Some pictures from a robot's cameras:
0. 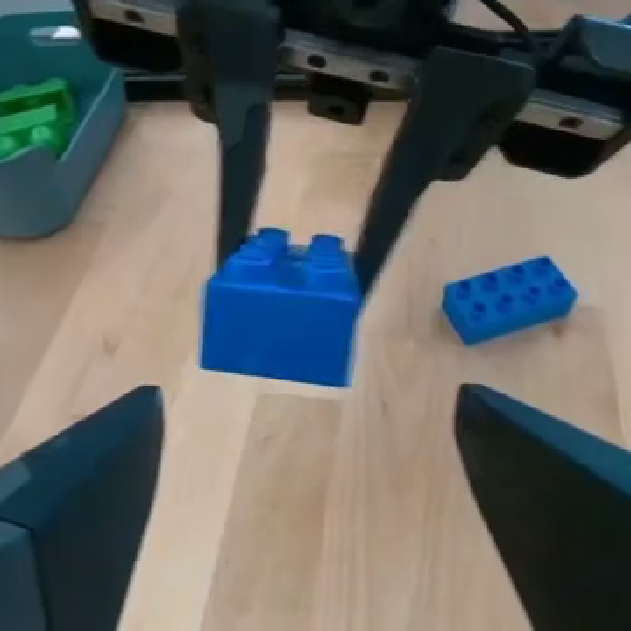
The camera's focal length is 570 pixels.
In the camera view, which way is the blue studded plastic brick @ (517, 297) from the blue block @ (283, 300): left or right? Right
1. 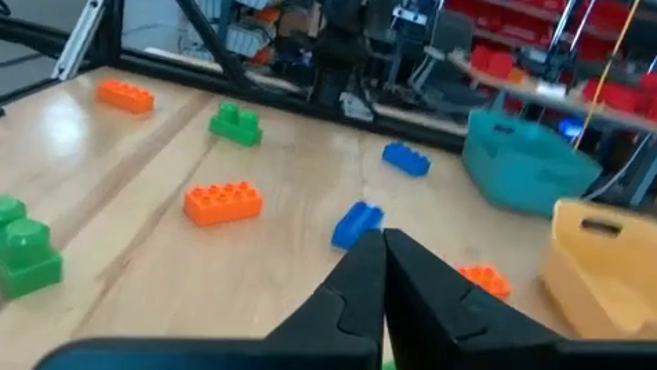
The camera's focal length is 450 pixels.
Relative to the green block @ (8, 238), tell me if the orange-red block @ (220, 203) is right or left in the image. Right
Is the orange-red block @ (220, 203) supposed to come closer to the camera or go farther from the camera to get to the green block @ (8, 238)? Closer
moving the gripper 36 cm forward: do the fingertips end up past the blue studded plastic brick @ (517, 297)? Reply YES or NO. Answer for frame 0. YES
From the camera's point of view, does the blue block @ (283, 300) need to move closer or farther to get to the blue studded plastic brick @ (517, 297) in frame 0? Farther
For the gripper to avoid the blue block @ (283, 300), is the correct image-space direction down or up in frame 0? Down
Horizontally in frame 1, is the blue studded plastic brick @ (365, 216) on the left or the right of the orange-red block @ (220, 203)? Right
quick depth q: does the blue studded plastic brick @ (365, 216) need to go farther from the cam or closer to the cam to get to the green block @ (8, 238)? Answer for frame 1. Closer
